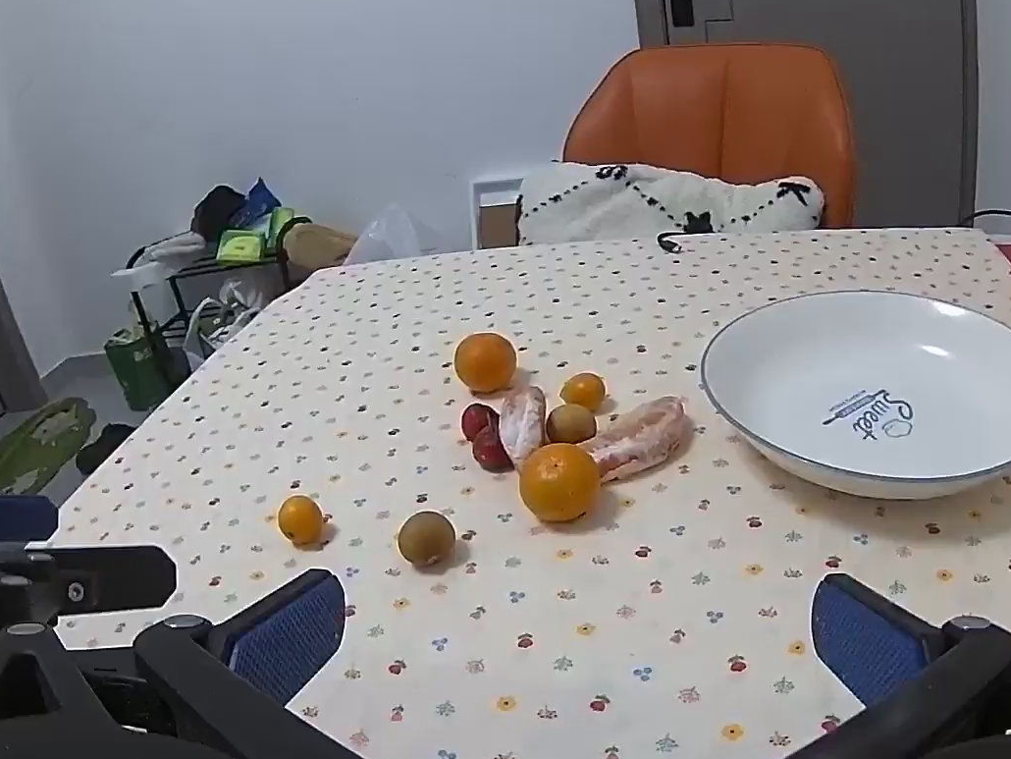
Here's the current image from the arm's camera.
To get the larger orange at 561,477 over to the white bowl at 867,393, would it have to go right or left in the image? Right.
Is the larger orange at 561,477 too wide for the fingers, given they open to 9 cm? No.
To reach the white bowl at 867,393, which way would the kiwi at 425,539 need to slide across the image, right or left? Right.
